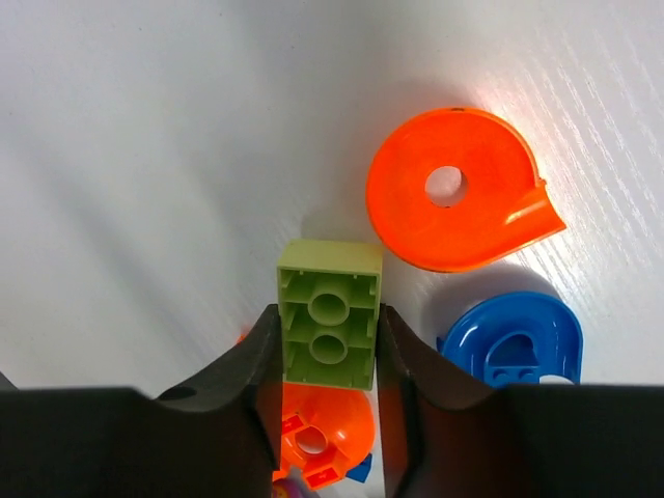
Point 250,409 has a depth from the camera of 6.0 cm.
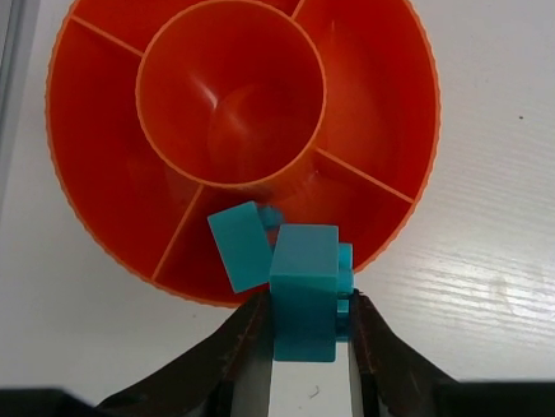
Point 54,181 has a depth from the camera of 29.4 cm.
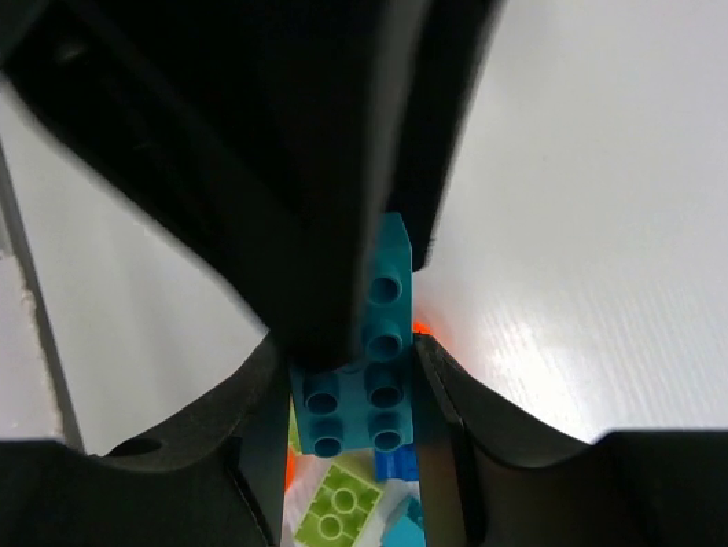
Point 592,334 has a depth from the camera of 28.7 cm.
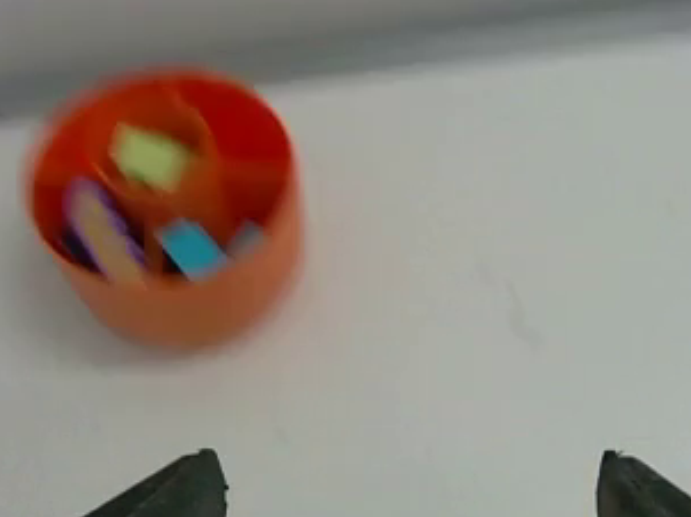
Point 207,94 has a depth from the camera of 55.5 cm.
